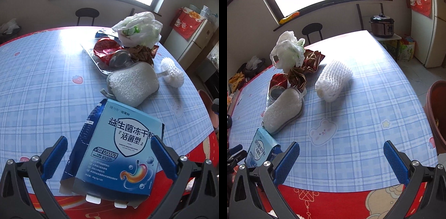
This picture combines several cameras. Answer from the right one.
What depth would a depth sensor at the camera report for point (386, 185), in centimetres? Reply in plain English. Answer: The picture puts point (386, 185) at a depth of 13.4 cm.
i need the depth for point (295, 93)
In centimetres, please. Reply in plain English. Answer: Relative to the camera, point (295, 93) sits at a depth of 26.6 cm.
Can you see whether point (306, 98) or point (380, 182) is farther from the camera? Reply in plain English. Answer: In this photo, of point (306, 98) and point (380, 182), the more distant one is point (306, 98).
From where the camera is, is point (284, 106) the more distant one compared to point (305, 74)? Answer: no
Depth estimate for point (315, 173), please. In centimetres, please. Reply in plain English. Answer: The camera is separated from point (315, 173) by 18.4 cm.
